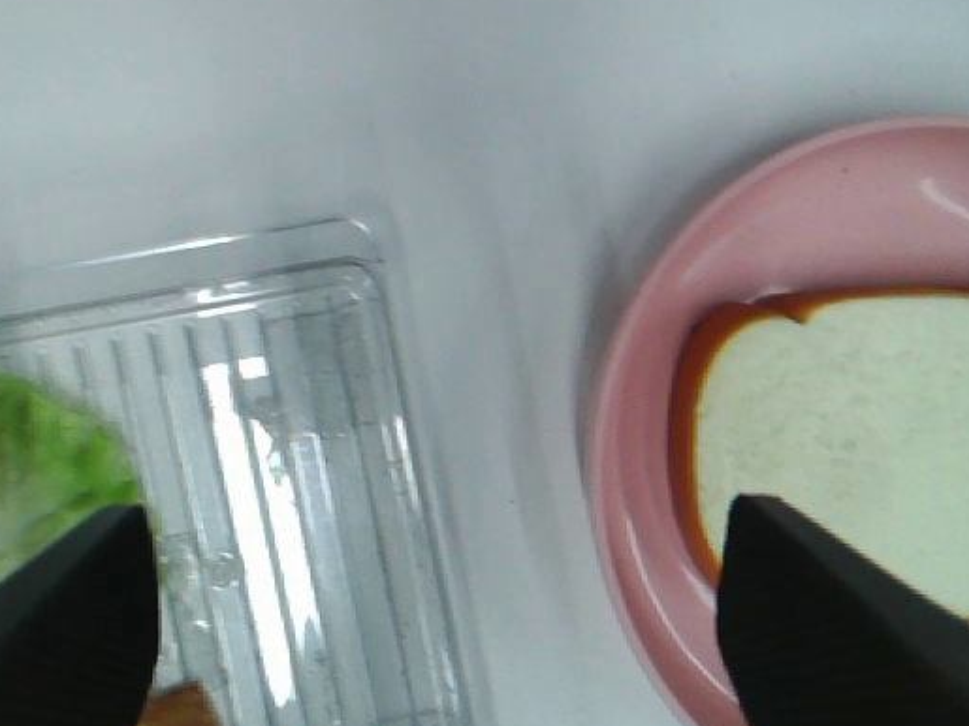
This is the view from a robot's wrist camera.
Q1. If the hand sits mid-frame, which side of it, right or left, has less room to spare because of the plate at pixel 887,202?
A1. Right.

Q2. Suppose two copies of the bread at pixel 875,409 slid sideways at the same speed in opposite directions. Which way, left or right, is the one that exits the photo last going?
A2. Left.

